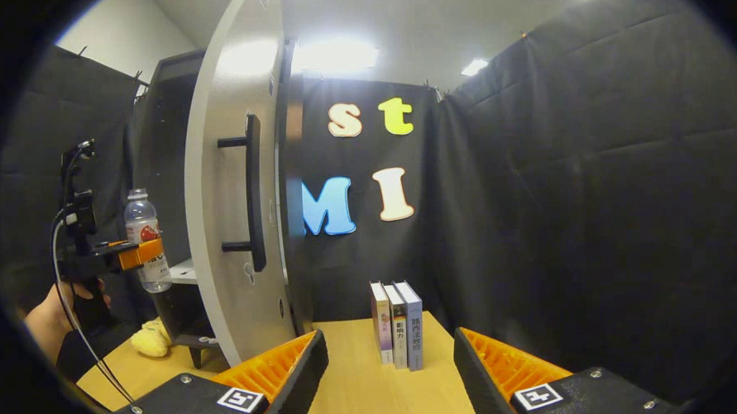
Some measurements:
Looking at this photo, what's the depth of pixel <483, 293>, in inches? Roughly is fine. Digits only.
Answer:
35
Checking: how far is pixel <474, 174> from my camera right now, in inches? Roughly is fine. Digits only.
Answer:
40
i need the depth for pixel <437, 154>
Measure in inches. Roughly is fine. Digits only.
Answer:
48
Need depth of pixel <437, 207> from the camera. Measure in inches. Roughly is fine. Digits only.
Answer:
45
How far from pixel <474, 174> is pixel <437, 207>, in inches? Roughly is fine. Digits only.
Answer:
10
